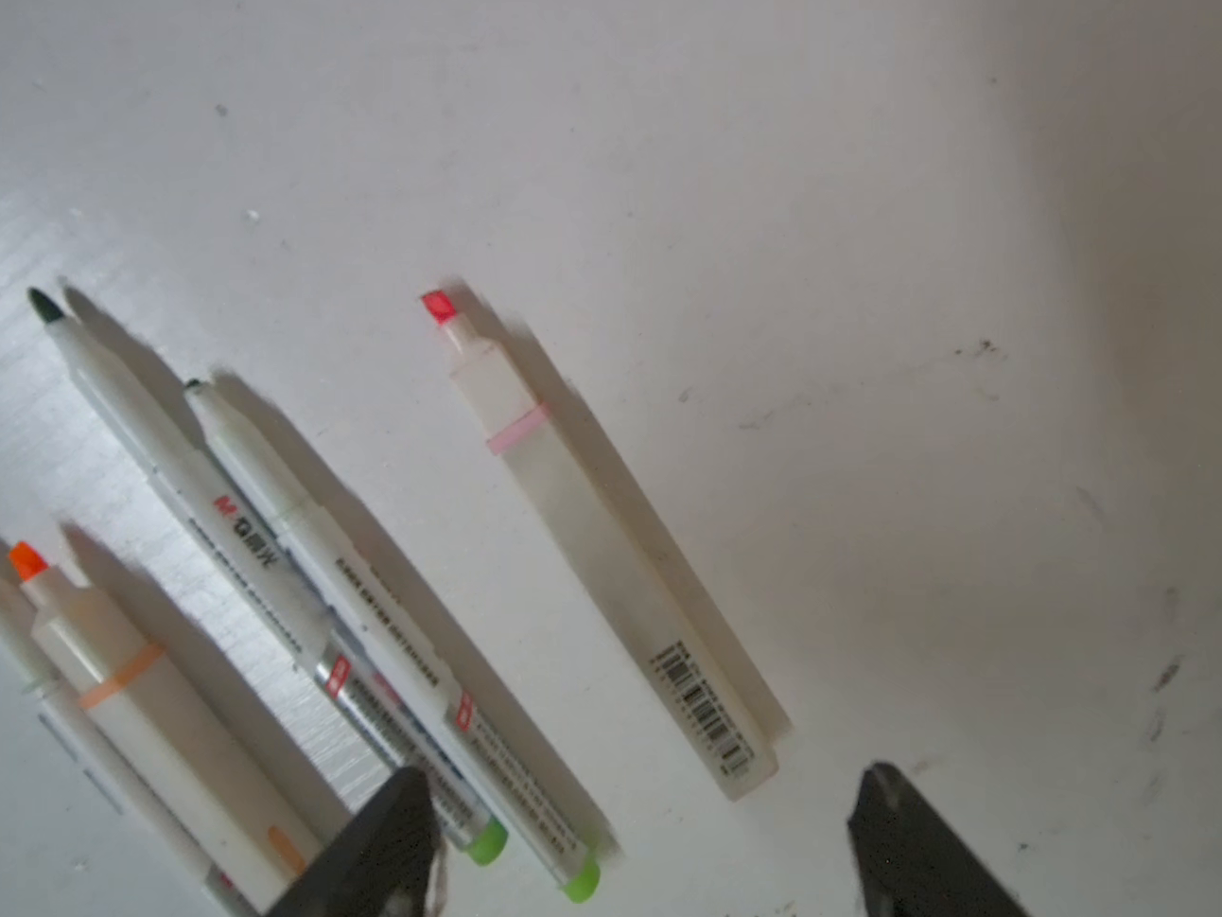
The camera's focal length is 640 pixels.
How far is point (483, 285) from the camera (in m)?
0.124
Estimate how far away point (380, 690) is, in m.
0.134
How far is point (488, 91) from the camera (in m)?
0.117
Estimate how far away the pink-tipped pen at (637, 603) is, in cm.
13.1
